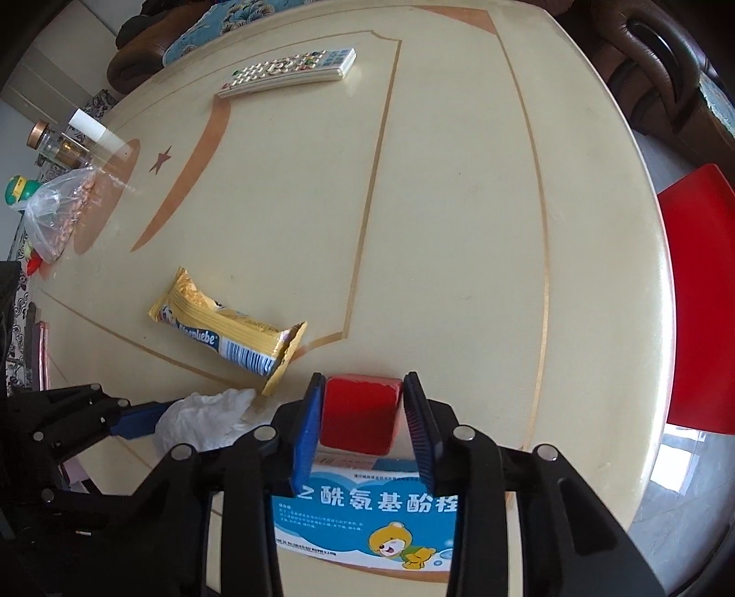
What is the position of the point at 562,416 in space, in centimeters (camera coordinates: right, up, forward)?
(9.9, -5.3, 10.7)

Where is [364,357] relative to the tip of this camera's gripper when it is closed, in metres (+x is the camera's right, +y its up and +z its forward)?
(-0.001, 0.014, 0.005)

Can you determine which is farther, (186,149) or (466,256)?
(186,149)

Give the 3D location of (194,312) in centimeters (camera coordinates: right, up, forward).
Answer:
(-8.5, -0.1, 12.4)

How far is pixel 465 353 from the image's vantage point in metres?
0.124

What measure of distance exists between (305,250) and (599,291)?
0.164m

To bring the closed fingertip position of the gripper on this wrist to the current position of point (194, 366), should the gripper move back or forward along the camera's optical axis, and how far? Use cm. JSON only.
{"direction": "forward", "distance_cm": 2.6}

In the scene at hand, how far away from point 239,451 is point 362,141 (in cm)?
17.5

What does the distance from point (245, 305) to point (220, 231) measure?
0.059m

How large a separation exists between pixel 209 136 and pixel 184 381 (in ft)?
0.704

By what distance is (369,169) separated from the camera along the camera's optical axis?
0.151 m

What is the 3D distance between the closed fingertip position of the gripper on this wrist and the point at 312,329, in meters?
0.040

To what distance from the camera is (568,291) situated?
117 millimetres

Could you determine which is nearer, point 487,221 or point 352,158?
point 487,221

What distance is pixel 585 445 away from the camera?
0.330 ft

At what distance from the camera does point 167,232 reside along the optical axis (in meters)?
0.183

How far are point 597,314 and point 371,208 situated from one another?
0.137 meters

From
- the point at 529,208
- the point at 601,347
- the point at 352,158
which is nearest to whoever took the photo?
the point at 601,347

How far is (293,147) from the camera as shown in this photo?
16.8cm

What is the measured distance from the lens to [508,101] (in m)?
0.141

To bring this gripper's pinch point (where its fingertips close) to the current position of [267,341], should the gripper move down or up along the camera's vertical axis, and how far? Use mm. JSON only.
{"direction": "up", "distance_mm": 22}

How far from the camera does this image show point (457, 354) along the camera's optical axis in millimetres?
125

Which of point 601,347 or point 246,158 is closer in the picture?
point 601,347

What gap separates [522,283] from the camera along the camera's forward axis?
12.3cm

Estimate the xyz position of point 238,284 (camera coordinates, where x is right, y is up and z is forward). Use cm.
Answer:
(-7.5, 1.5, 15.7)

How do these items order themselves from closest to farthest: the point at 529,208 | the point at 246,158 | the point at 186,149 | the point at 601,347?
the point at 601,347 → the point at 529,208 → the point at 246,158 → the point at 186,149

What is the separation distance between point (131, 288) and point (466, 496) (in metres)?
0.272
